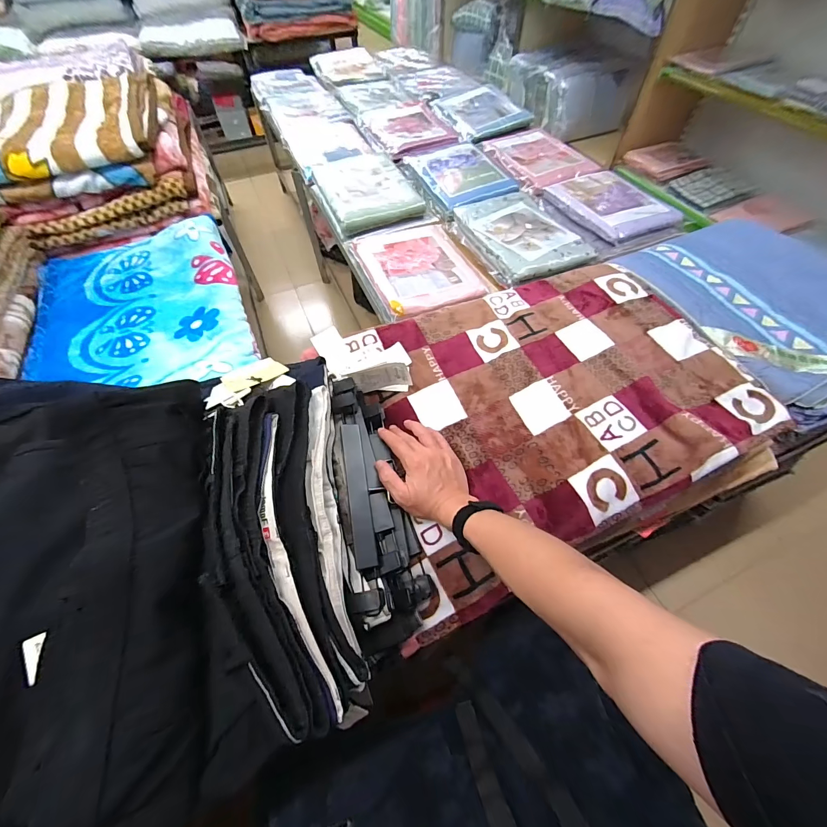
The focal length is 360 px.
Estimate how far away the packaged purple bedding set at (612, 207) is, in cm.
115.5
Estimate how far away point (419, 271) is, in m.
0.987
